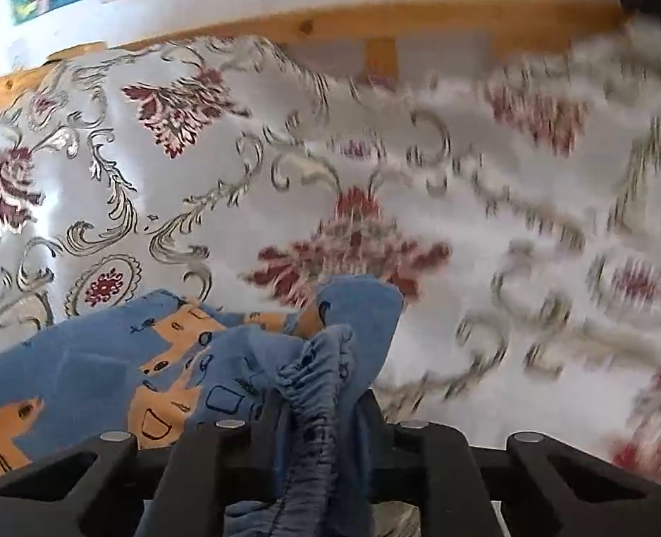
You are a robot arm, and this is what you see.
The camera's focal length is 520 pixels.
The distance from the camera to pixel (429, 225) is 44.3 centimeters.
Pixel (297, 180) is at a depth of 49.1 centimeters.
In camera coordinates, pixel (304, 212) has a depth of 48.2 centimeters.
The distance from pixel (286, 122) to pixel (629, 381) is 44.9 centimeters.
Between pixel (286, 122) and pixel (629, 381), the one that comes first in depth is pixel (629, 381).
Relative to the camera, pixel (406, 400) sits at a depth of 25.5 centimeters.
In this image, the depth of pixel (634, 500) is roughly 6.2 centimeters.
